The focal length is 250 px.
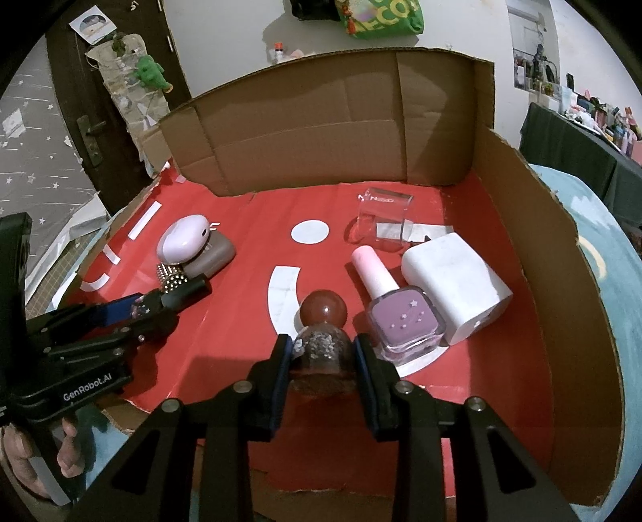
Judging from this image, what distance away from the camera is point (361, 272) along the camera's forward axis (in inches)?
5.86

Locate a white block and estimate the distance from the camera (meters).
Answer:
(458,281), 0.116 meters

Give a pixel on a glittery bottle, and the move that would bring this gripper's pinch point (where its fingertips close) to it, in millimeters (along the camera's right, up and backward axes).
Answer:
[321,353], offset (-1, 5, 30)

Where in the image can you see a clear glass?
(384, 219)

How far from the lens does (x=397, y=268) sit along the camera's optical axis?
0.164 metres

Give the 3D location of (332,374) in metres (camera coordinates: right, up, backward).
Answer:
(0.004, -0.038, -0.093)

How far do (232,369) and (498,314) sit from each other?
0.159 m

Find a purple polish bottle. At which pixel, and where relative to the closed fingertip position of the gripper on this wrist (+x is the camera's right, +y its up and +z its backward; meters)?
[401, 317], offset (0.038, 0.018, 0.013)

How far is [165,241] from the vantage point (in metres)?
0.167

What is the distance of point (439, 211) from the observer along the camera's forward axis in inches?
7.65

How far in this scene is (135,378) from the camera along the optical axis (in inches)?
5.33

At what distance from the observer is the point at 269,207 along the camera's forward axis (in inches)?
9.61

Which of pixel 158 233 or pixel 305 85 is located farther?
pixel 158 233

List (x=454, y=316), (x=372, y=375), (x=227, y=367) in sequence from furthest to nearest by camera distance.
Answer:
(x=227, y=367) → (x=454, y=316) → (x=372, y=375)

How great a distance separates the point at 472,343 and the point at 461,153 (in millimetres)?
173

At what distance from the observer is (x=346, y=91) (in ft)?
0.550

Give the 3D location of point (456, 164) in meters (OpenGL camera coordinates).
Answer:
(0.129, 0.109, -0.191)

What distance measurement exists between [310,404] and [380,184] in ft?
0.682

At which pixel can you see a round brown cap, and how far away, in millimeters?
(323, 309), 127 millimeters

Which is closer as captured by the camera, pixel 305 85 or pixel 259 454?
pixel 259 454

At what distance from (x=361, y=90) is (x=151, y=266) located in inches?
10.33

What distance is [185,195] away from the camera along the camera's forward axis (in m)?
0.263
